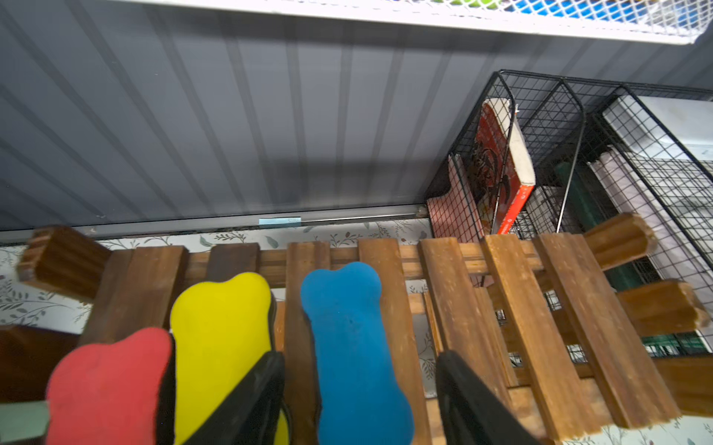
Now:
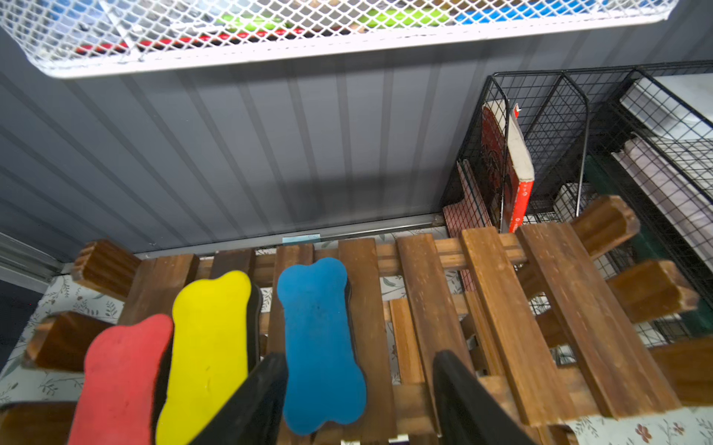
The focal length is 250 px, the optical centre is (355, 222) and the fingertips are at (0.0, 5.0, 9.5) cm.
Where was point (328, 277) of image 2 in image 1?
[359, 286]
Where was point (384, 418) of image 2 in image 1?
[423, 440]
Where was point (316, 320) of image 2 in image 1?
[350, 336]
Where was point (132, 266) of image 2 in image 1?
[99, 259]
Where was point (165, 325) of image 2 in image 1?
[162, 341]
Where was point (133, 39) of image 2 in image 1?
out of view
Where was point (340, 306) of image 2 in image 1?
[376, 319]
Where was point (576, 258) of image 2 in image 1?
[590, 270]
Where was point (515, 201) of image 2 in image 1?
[511, 203]
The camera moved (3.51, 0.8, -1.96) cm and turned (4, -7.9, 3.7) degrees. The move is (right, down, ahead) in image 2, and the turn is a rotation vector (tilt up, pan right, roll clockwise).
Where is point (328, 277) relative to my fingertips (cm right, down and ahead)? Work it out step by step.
In image 1: (359, 286)
Lens distortion: small
Without the rotation = (359, 286) rotated by (-4, 7.9, -3.7) degrees = (399, 304)
Disparity in x = 399 − 328 = 71 px
Pixels from centre = 399 − 355 = 44 px
Depth = (focal length × move right − pixels from centre × move ahead) ÷ disparity = (250 × 3.51 − 44 × (-1.96)) ÷ 71 = (877.5 − (-86.24)) ÷ 71 = 963.74 ÷ 71 = 13.6 cm
Right of the camera ≈ -1.5 cm
Down from the camera ≈ 2.8 cm
Offset = (right, down, depth) − fingertips = (-1.5, 2.8, 13.6) − (0.0, 5.0, 9.5) = (-1.5, -2.2, 4.1) cm
Between the fingers? no
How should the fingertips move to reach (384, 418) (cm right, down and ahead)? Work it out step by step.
In image 1: (423, 440)
Lens distortion: small
Without the rotation = (423, 440) rotated by (-4, 7.9, -3.7) degrees = (485, 480)
Disparity in x = 485 − 384 = 101 px
Pixels from centre = 485 − 355 = 130 px
Depth = (focal length × move right − pixels from centre × move ahead) ÷ disparity = (250 × 3.51 − 130 × (-1.96)) ÷ 101 = (877.5 − (-254.8)) ÷ 101 = 1132.3 ÷ 101 = 11.2 cm
Right of the camera ≈ 1.3 cm
Down from the camera ≈ 8.3 cm
Offset = (right, down, depth) − fingertips = (1.3, 8.3, 11.2) − (0.0, 5.0, 9.5) = (1.3, 3.3, 1.7) cm
Between the fingers? no
